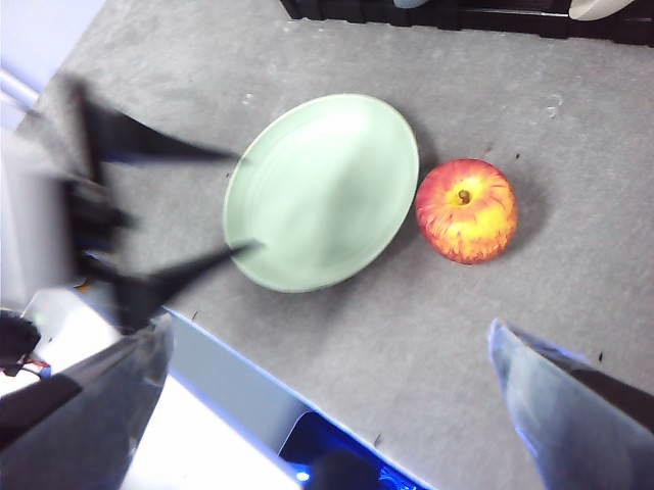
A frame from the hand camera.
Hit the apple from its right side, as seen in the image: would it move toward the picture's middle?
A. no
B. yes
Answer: B
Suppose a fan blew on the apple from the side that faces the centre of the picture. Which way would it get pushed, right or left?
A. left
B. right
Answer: B
